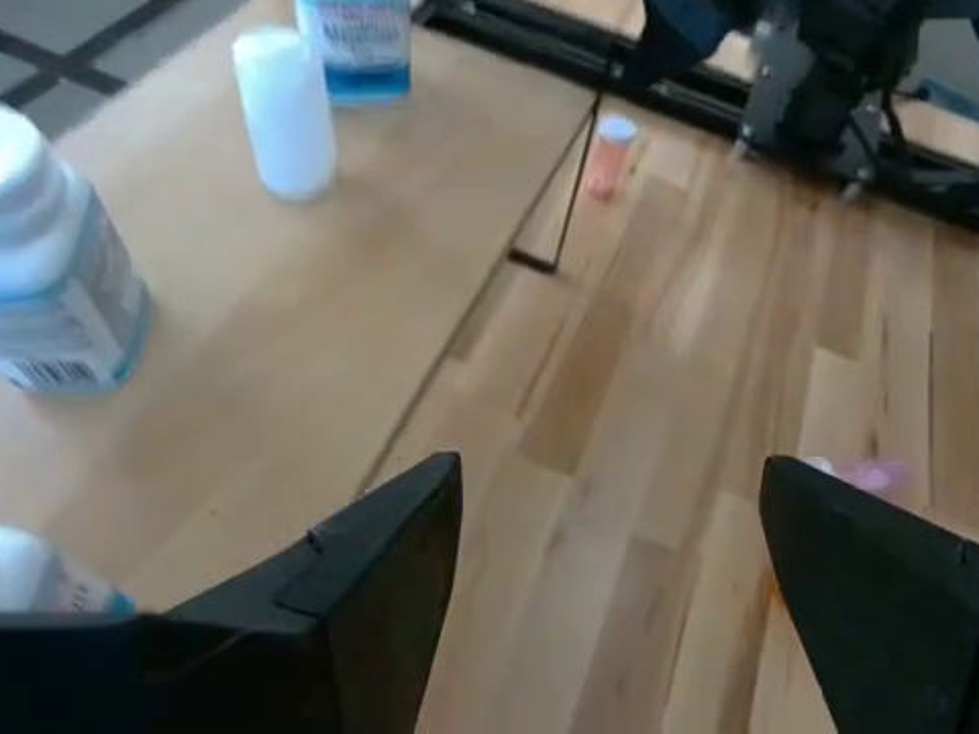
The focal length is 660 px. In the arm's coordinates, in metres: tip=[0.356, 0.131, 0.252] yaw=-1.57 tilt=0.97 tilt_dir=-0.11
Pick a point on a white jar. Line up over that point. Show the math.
White jar: pixel (19, 261)
Where the gripper would land: (502, 718)
Offset right in the image ≈ -0.155 m
Offset up in the image ≈ 0.082 m
Image right, in the arm's axes = (cos(yaw), sin(yaw)) = (cos(-1.57), sin(-1.57)) = (0.001, -1.000)
Image up, in the arm's axes = (-sin(yaw), cos(yaw)) = (1.000, 0.001)
Move = offset right × image right + offset up × image up = -0.155 × (0.001, -1.000) + 0.082 × (1.000, 0.001) = (0.082, 0.155) m
New position = tip + move = (0.356, 0.131) + (0.082, 0.155) = (0.438, 0.286) m
Distance to move = √(0.082² + 0.155²) = 0.175 m
Already lined up (within 0.02 m)? 0.175 ≥ 0.02, so no
